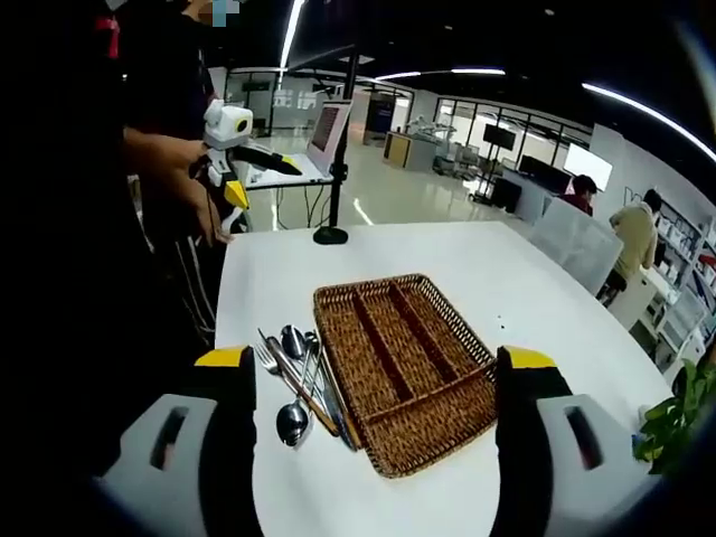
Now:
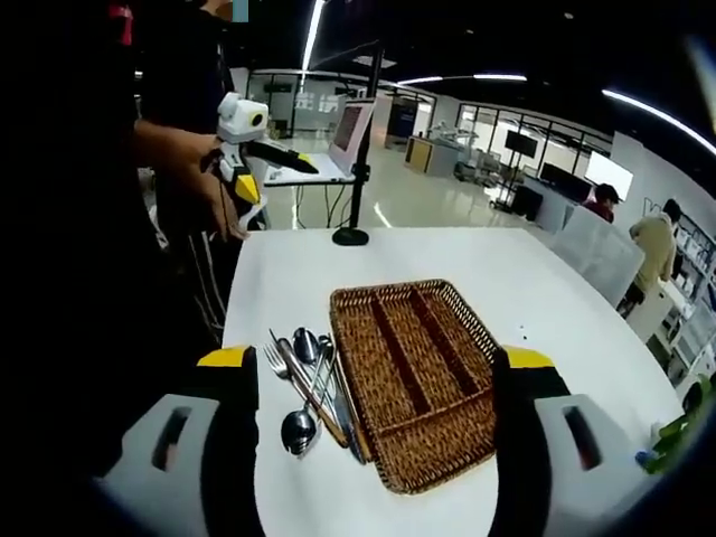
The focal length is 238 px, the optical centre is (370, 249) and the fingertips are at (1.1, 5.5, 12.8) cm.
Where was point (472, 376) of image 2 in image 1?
[451, 364]
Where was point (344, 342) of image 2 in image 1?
[328, 337]
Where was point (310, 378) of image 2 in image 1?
[299, 373]
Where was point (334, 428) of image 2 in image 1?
[324, 418]
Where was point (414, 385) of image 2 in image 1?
[396, 374]
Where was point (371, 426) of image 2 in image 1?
[359, 414]
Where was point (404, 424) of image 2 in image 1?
[389, 411]
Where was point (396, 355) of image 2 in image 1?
[378, 347]
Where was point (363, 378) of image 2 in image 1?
[348, 370]
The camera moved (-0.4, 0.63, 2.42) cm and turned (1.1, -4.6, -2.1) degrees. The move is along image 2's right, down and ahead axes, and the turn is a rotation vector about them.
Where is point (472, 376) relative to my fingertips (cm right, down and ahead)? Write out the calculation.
Match in image 1: (451, 364)
Lens distortion: too large to triangulate
Depth by eye: about 29.7 cm
Right of the camera: about 15.4 cm
Down from the camera: about 19.2 cm
From the fingertips = (right, down, depth) - fingertips = (15.4, 19.2, 29.7) - (1.1, 5.5, 12.8) = (14.3, 13.7, 16.9) cm
Between the fingers? no
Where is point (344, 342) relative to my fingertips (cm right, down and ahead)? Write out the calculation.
Match in image 1: (328, 337)
Lens distortion: small
Without the rotation = (328, 337) rotated by (-1.1, 4.6, 2.1) degrees = (344, 340)
Parallax in y = 340 - 342 = -2 px, too small to triangulate
Depth by eye: about 32.6 cm
Right of the camera: about -3.9 cm
Down from the camera: about 13.6 cm
From the fingertips = (right, down, depth) - fingertips = (-3.9, 13.6, 32.6) - (1.1, 5.5, 12.8) = (-5.0, 8.1, 19.8) cm
Between the fingers? no
